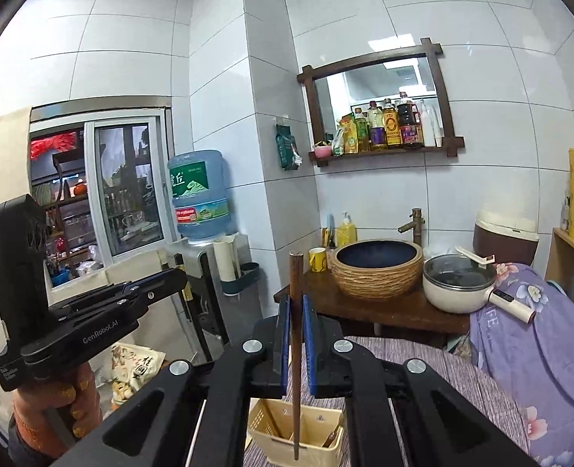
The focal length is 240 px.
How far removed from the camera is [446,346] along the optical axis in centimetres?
62.8

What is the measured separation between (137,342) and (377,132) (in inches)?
59.29

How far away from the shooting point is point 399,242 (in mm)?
984

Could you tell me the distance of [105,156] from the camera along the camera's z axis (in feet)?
2.908

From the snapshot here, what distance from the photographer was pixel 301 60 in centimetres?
110.0

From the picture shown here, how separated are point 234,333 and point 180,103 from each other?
1258 mm

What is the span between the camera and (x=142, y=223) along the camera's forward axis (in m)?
1.074

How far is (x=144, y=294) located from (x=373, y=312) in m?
0.761

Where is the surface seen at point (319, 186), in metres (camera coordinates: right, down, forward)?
(0.173, -0.255, 1.269)

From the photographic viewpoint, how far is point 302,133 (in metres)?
1.167

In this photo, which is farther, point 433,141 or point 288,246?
point 288,246

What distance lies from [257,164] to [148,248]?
68.5 centimetres

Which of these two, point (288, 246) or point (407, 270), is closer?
point (407, 270)

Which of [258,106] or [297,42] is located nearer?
[258,106]

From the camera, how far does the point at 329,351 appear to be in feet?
0.251

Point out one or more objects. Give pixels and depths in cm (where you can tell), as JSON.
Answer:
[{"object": "purple striped runner", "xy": [452, 373], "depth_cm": 39.5}, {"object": "brown chopstick", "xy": [295, 374]}]

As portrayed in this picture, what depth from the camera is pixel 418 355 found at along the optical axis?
19.65 inches

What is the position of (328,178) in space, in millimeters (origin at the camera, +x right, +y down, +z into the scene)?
(217, -291, 1225)
